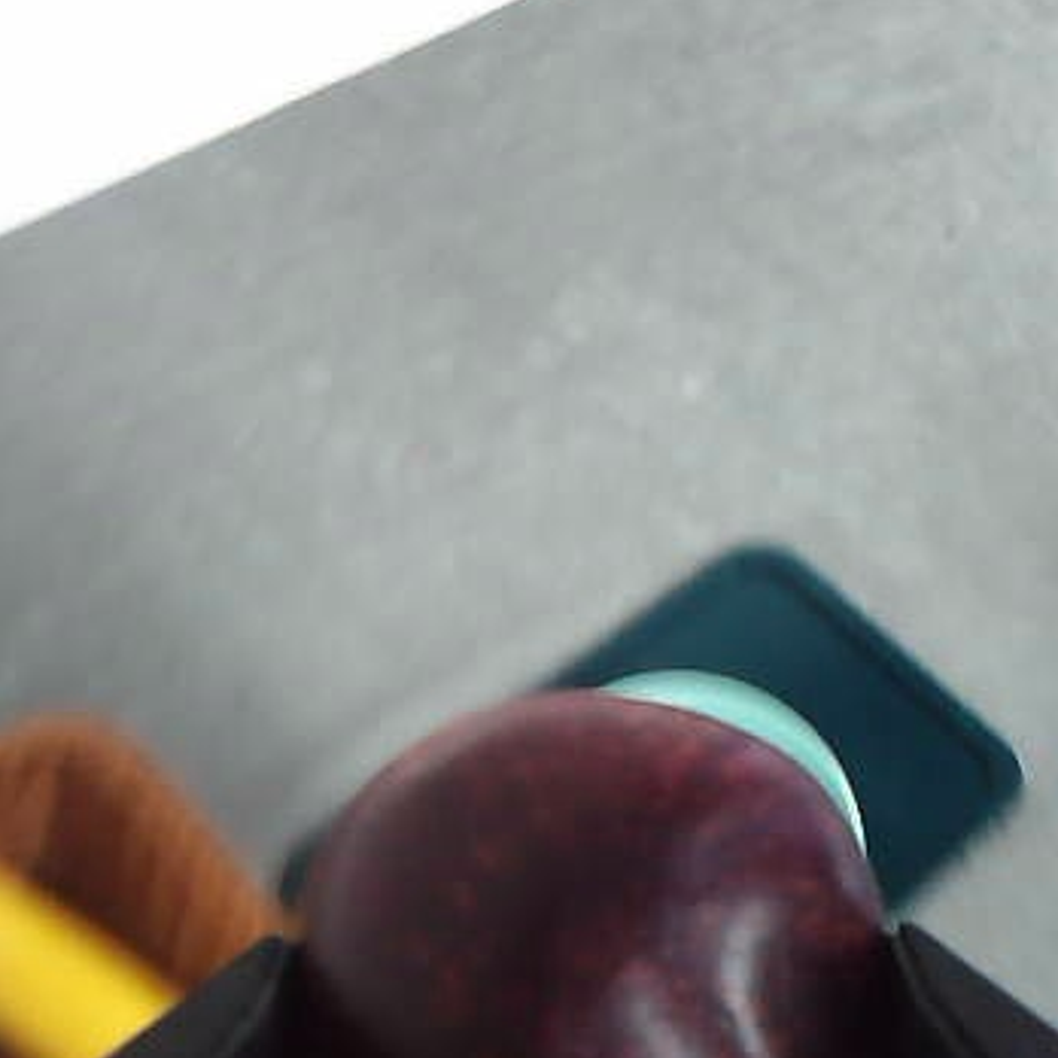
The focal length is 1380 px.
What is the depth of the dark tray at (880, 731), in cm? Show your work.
Real span ≈ 16.4 cm
Edges: (652, 606), (986, 828)
Span in pixels = √((986 − 652)² + (828 − 606)²) = 401 px
Distance from the camera = focal length × real span ÷ span in pixels = 1380 × 16.4 ÷ 401 = 56.4 cm
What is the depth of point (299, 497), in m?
0.61
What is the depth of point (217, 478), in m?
0.61
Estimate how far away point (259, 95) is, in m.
0.73
